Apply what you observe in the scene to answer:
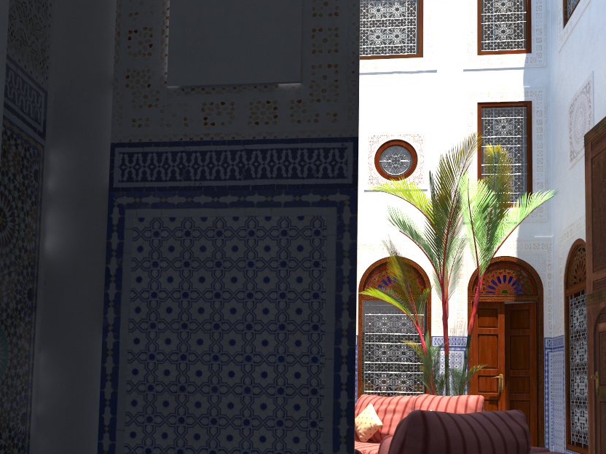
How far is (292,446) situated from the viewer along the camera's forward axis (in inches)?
42.9

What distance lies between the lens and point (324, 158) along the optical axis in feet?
3.98

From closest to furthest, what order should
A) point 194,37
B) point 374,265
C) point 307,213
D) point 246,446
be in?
point 246,446
point 307,213
point 194,37
point 374,265

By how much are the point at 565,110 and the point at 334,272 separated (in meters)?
5.04

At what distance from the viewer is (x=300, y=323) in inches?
45.0

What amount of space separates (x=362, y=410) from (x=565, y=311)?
192 centimetres

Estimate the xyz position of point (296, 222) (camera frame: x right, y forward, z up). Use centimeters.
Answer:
(-1, 119, 1)

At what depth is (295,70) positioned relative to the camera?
1253mm

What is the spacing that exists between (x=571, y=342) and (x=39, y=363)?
4870mm

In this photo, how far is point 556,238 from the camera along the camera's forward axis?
5.62m

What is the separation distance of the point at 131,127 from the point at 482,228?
160 inches

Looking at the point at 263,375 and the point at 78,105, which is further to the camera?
the point at 78,105

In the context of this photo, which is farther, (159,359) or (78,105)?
(78,105)

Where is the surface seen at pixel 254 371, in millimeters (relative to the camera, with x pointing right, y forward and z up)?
(-87, 1128, -259)

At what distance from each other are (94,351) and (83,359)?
0.03 metres

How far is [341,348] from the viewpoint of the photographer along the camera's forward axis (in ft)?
3.69

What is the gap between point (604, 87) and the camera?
4766 millimetres

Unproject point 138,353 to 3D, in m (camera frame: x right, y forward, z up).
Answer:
(-0.31, 1.16, -0.23)

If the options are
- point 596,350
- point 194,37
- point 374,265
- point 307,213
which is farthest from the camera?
point 374,265

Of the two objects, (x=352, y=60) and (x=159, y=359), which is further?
(x=352, y=60)

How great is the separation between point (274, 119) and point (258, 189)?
0.14m

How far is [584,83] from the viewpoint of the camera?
5167mm

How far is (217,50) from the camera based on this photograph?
1.28 metres
